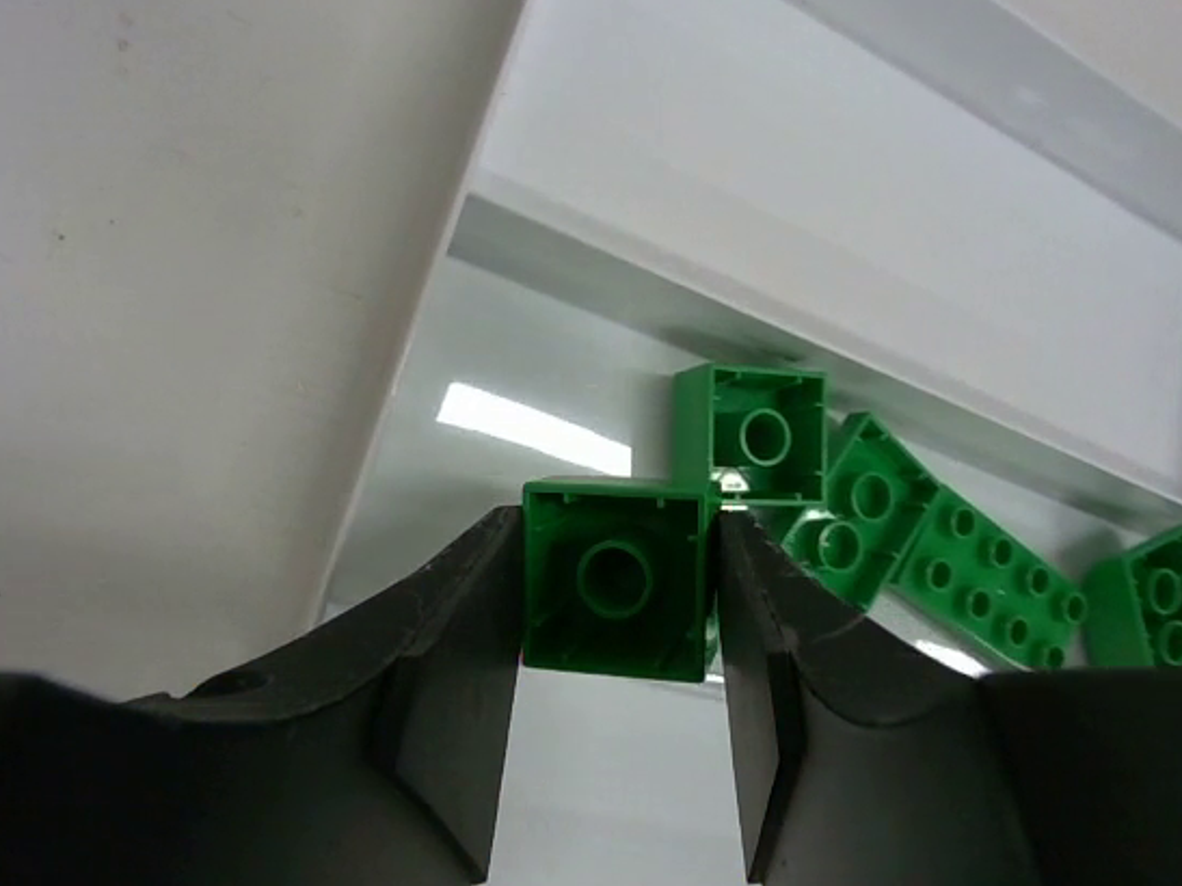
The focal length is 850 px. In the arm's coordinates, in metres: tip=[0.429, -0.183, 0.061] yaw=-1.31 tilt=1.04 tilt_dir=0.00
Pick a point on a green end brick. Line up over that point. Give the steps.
Green end brick: pixel (612, 547)
Spot straight below the gripper: (634, 527)
Offset right in the picture ≈ -0.006 m
Offset up in the picture ≈ -0.004 m
Picture right, in the arm's axes = (cos(yaw), sin(yaw)) = (cos(-1.31), sin(-1.31)) = (0.258, -0.966)
Picture up, in the arm's axes = (-sin(yaw), cos(yaw)) = (0.966, 0.258)
Move = offset right × picture right + offset up × picture up = -0.006 × (0.258, -0.966) + (-0.004) × (0.966, 0.258) = (-0.005, 0.005) m
New position = tip + move = (0.429, -0.183) + (-0.005, 0.005) = (0.424, -0.178) m
Distance to move = √((-0.005)² + 0.005²) = 0.007 m
Lined up already (within 0.02 m)? 0.007 < 0.02, so yes
